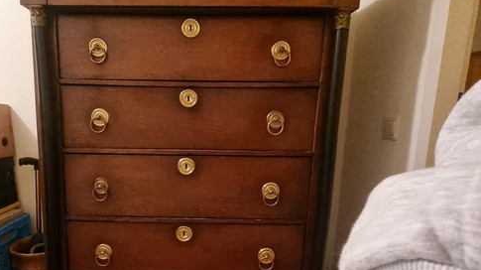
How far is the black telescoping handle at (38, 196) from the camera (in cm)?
131.5
